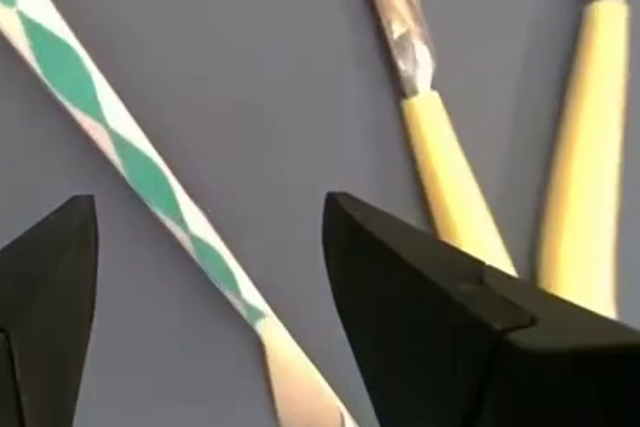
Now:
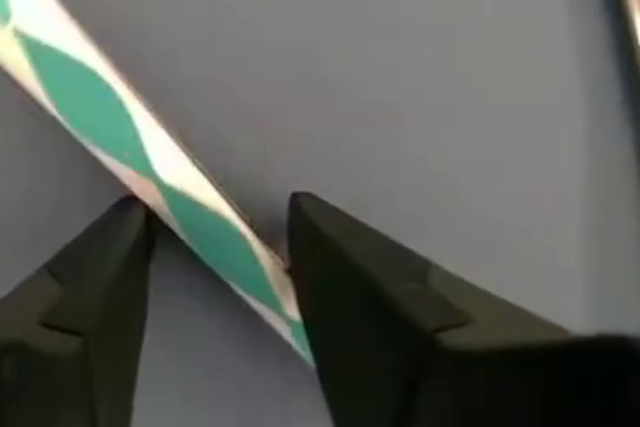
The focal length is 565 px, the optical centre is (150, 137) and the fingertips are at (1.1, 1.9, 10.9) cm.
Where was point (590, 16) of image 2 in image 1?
[354, 7]
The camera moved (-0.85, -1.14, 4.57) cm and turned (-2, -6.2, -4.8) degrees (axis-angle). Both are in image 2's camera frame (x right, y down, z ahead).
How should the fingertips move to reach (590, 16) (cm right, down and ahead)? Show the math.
Match in image 1: (354, 7)
Lens distortion: small
Corrected for the turn = (354, 7) rotated by (2, 6.2, 4.8) degrees = (440, 0)
Parallax in x = 440 - 590 = -150 px
Pixels from centre = 440 - 150 = 290 px
Depth = (focal length * move right - pixels from centre * move ahead) / parallax = (565 * (-0.85) - 290 * 4.57) / (-150) = (-480.25 - 1325.3) / (-150) = -1805.55 / (-150) = 12.0 cm
Right of the camera ≈ 9.5 cm
Down from the camera ≈ -2.6 cm
From the fingertips = (right, down, depth) - fingertips = (9.5, -2.6, 12.0) - (1.1, 1.9, 10.9) = (8.4, -4.5, 1.1) cm
Between the fingers? no
